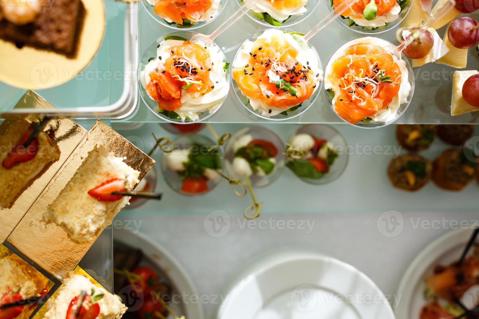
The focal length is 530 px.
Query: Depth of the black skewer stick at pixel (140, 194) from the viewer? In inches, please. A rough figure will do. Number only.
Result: 16
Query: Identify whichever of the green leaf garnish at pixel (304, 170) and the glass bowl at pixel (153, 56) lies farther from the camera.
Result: green leaf garnish
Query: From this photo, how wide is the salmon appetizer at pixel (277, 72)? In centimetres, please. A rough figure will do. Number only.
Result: 7
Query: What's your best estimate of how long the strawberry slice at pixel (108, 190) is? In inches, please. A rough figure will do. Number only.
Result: 1
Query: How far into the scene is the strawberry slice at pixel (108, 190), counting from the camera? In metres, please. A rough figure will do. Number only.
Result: 0.42
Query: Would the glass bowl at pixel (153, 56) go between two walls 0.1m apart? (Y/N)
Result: Y.
